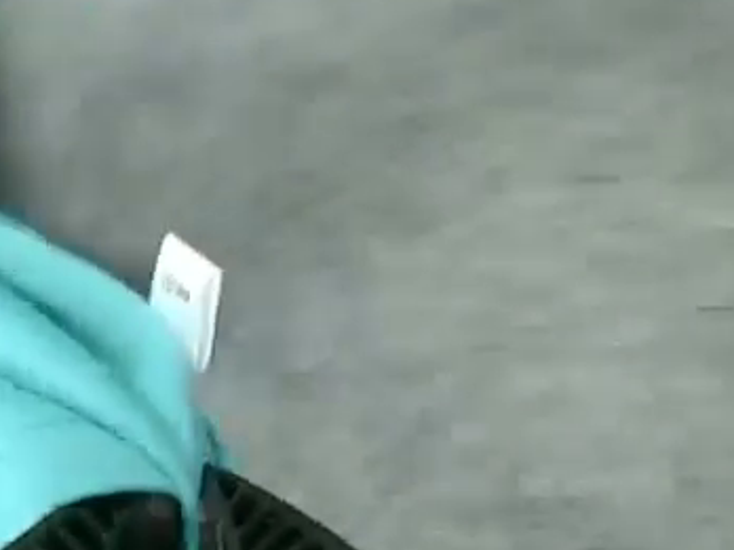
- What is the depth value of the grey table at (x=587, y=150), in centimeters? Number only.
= 22.4
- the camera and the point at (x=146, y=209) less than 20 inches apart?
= yes
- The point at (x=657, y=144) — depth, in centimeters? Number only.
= 22.4
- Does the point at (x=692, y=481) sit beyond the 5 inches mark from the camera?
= yes
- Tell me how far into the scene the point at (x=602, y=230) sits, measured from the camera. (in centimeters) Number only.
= 22.8
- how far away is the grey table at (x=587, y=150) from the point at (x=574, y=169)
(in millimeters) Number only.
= 5
